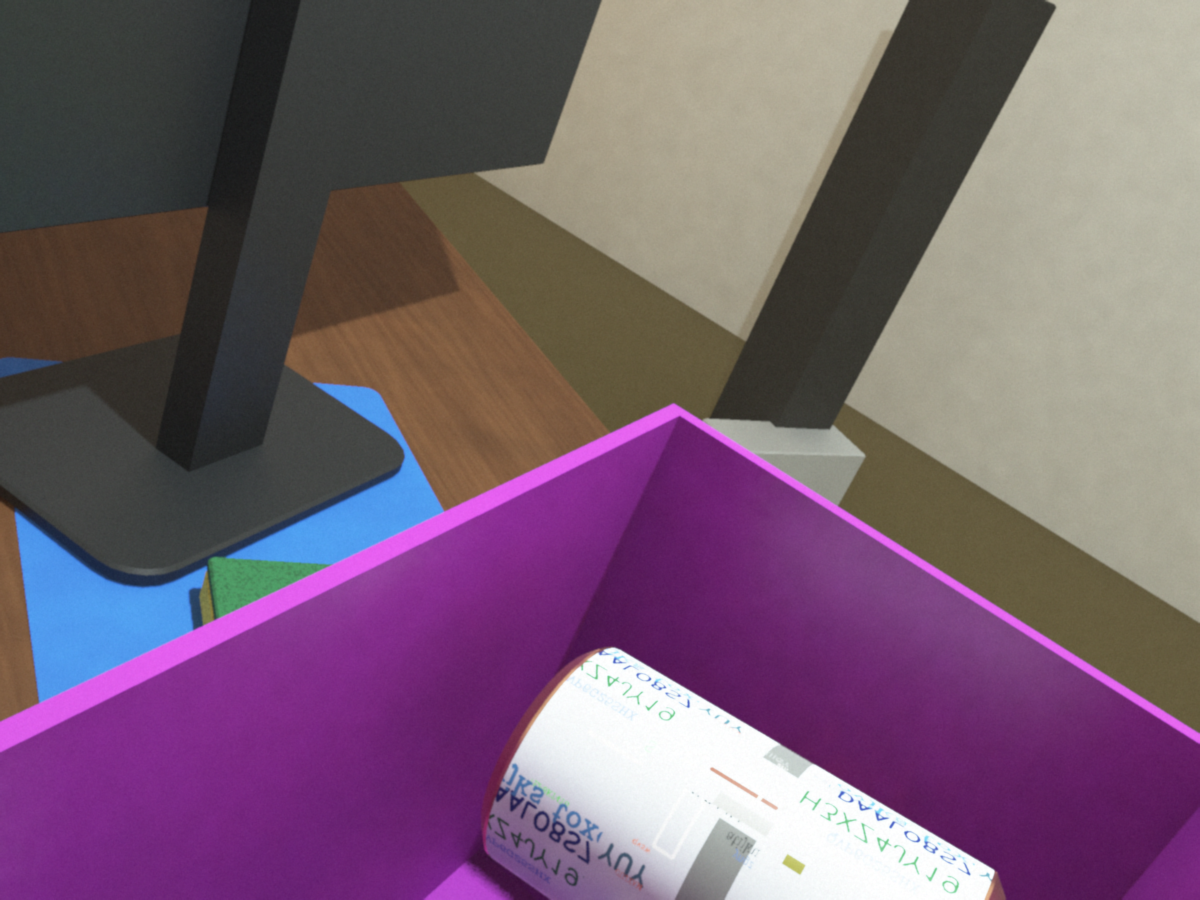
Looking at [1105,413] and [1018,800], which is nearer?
[1018,800]

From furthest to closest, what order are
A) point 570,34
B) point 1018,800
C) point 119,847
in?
point 570,34, point 1018,800, point 119,847

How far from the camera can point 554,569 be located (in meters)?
0.36

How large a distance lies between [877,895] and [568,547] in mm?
141

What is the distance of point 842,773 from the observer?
38.7 cm

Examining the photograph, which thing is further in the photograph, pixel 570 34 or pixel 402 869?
pixel 570 34

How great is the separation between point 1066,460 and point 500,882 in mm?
3182

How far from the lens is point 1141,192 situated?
121.39 inches

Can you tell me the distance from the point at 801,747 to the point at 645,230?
3636 millimetres

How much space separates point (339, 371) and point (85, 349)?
0.523 feet

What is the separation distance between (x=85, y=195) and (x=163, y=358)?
0.22 m

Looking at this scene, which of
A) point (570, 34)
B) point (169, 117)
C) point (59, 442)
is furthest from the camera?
point (570, 34)

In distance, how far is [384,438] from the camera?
28.12 inches

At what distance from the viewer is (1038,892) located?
14.24 inches

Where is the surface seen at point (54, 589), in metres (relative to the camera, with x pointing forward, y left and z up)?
(0.524, 0.245, -0.063)

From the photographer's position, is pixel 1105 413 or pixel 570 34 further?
pixel 1105 413

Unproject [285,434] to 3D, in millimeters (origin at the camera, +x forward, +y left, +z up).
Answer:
(678, 183, 9)

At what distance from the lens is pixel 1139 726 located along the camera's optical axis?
1.094 feet

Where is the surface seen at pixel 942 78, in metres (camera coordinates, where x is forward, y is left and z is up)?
(2.397, -0.704, 0.764)

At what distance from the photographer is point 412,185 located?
12.833 feet

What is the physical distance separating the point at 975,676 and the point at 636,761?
0.407ft

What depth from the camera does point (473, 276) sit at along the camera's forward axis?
3.320 ft

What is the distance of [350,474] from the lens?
2.192 ft
